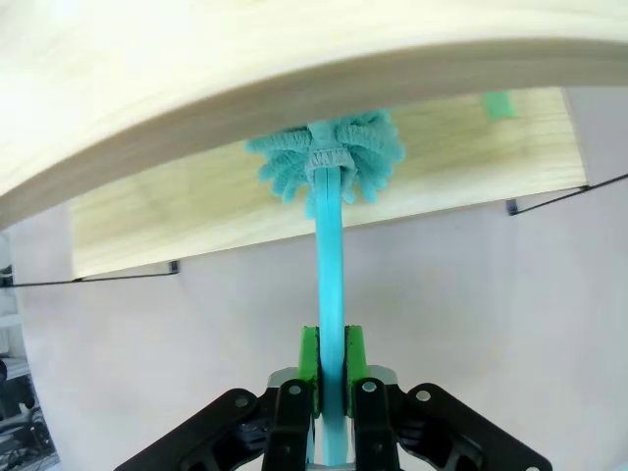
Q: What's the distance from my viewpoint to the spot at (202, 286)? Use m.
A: 0.432
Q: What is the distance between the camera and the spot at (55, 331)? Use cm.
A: 53.5
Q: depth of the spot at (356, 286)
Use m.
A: 0.373
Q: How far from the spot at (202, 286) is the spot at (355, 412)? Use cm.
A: 36.8
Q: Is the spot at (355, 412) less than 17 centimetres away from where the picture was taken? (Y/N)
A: Y.
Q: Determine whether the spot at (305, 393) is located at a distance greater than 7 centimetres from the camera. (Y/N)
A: Y.
